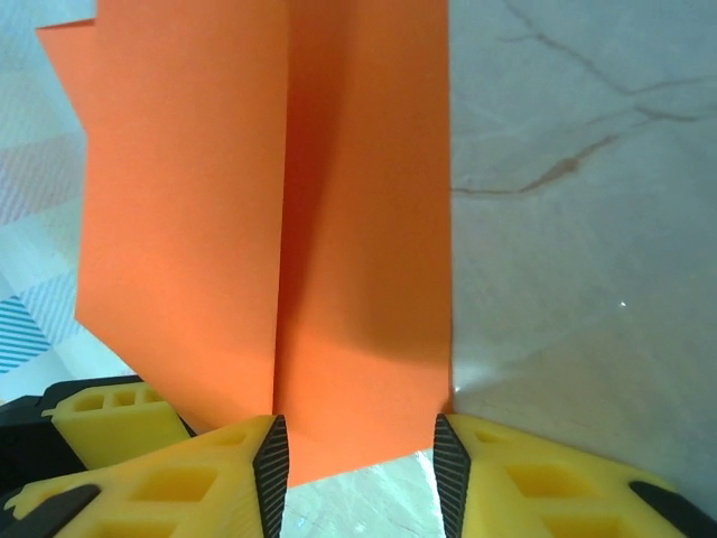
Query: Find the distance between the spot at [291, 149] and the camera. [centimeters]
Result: 8.2 cm
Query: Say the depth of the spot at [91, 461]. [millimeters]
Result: 159 mm
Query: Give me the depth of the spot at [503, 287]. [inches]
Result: 2.6 in
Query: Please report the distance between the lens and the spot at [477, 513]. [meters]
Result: 0.063 m
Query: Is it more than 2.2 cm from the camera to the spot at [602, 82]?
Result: Yes
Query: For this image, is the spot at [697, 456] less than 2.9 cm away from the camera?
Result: No
